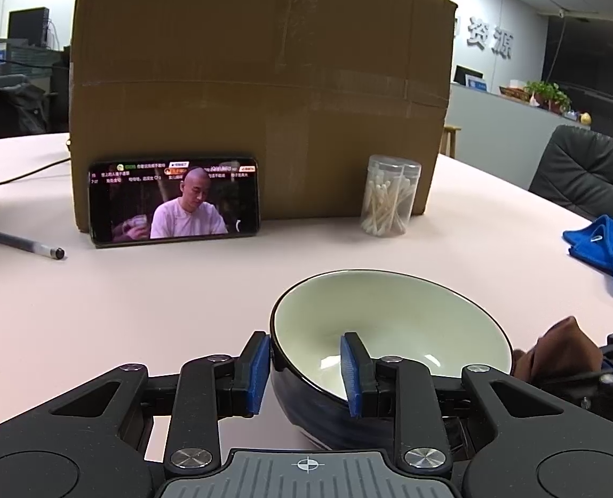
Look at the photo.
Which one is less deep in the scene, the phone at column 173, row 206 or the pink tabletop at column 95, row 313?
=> pink tabletop
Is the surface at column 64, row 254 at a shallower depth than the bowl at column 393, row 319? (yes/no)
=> no
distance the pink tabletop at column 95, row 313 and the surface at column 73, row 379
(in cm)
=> 6.4
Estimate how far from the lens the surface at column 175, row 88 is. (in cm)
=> 32.9
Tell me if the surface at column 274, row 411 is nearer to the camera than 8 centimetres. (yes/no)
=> no
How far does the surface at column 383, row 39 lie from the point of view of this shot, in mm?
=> 383
